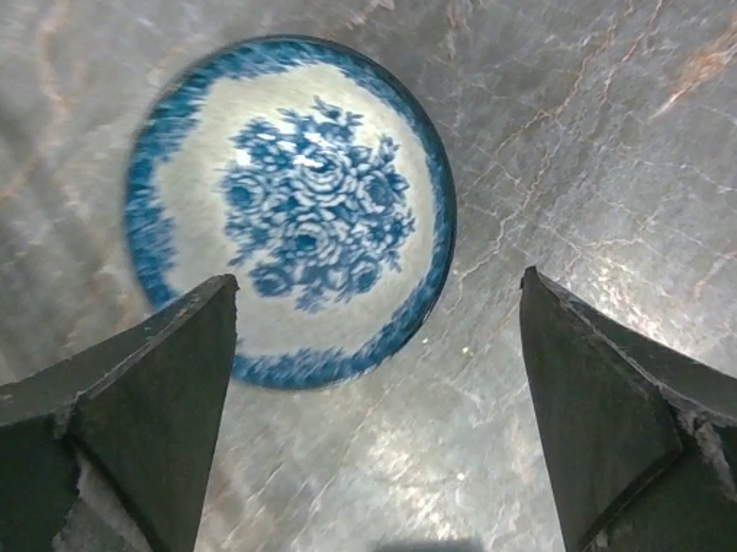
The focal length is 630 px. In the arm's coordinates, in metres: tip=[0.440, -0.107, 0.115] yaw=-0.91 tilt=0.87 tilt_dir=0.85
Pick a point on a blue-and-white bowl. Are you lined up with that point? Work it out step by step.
Blue-and-white bowl: pixel (290, 193)
Spot straight below the gripper: (430, 256)
Gap right in the picture: about -0.059 m
Gap up in the picture: about 0.023 m
Picture right, in the arm's axes = (cos(yaw), sin(yaw)) = (cos(-0.91), sin(-0.91)) = (0.614, -0.790)
Picture up, in the arm's axes = (-sin(yaw), cos(yaw)) = (0.790, 0.614)
Move = gap right * picture right + gap up * picture up = -0.059 * (0.614, -0.790) + 0.023 * (0.790, 0.614) = (-0.018, 0.061) m
Goal = tip + move = (0.440, -0.107) + (-0.018, 0.061) = (0.422, -0.046) m
Distance to move = sqrt((-0.018)^2 + 0.061^2) = 0.064 m
Lined up (within 0.02 m)? 0.064 >= 0.02, so no
